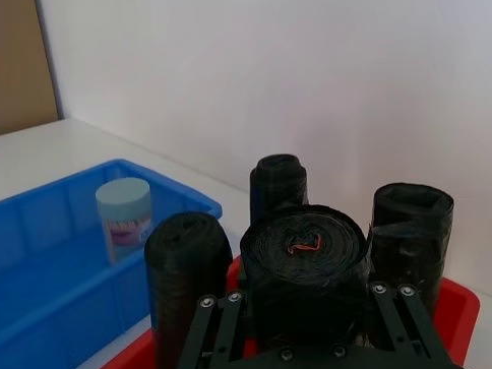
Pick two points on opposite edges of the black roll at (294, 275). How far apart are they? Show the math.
Physical size ≈ 4.0 cm
Edge pixels: (247, 279), (367, 270)
Apparent size = √((367 − 247)² + (279 − 270)²) = 120 px
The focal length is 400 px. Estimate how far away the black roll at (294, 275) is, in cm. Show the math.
Depth = focal length × physical size ÷ apparent size = 400 × 4.0 ÷ 120 = 13.3 cm
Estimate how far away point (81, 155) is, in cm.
63.6
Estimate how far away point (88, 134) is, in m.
0.70
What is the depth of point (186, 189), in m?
0.42
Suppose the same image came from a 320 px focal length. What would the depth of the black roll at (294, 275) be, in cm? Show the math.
Depth = focal length × physical size ÷ apparent size = 320 × 4.0 ÷ 120 = 10.7 cm
